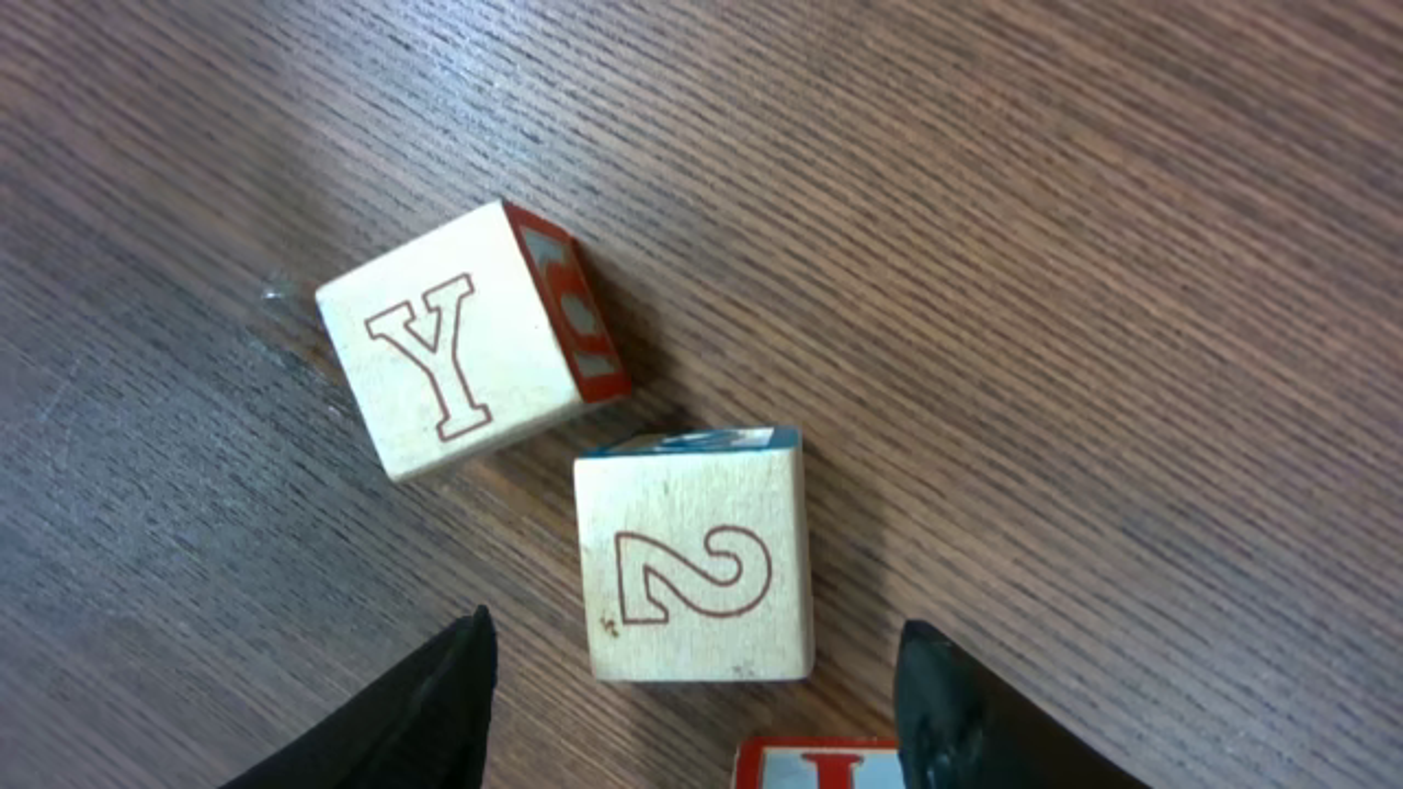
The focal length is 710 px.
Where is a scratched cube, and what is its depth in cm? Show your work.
Location: (470, 338)
Opposite edges: (429, 233), (513, 438)
Apparent size = √((513 − 429)² + (438 − 233)²) = 222 px
Physical size ≈ 2.9 cm
Depth = focal length × physical size / apparent size = 710 × 2.9 / 222 = 9.3 cm
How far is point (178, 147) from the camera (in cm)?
13.2
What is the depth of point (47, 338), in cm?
13.9
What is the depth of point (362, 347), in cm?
9.6
